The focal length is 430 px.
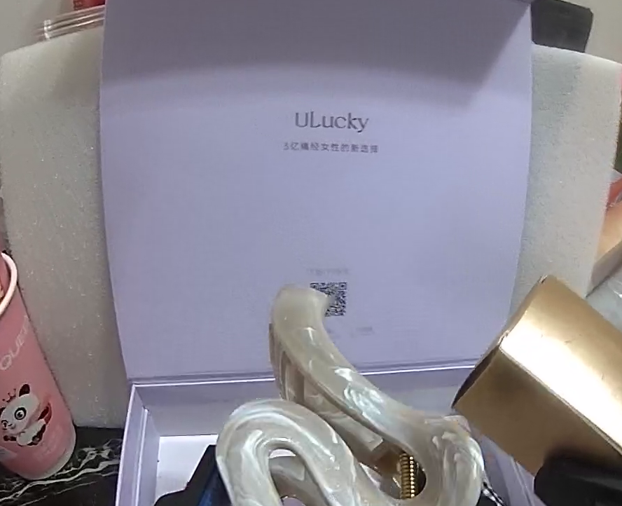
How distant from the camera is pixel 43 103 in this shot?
0.182 m

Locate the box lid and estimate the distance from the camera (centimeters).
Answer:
(317, 152), 20.5 centimeters

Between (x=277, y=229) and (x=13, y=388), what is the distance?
0.523 ft

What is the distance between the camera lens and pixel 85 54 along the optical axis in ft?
0.591

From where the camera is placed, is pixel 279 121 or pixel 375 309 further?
pixel 375 309

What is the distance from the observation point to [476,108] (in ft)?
0.683

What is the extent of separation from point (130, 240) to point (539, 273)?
0.760 ft

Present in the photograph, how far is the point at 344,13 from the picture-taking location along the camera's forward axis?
191 millimetres

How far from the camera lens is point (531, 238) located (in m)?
0.231

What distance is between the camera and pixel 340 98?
7.88 inches

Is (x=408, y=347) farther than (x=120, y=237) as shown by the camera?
Yes

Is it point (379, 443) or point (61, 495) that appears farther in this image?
point (61, 495)

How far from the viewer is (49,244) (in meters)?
0.200

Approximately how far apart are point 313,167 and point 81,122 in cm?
11.9

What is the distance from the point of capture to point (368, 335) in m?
0.230

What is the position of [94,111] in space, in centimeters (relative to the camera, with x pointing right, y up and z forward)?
(-10.6, 7.6, 18.8)

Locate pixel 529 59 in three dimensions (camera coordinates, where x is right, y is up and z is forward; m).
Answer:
(0.119, 0.117, 0.205)

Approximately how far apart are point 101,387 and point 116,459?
5.0 cm

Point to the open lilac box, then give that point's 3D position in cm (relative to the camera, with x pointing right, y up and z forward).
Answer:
(139,453), at (-9.7, -10.6, 20.4)
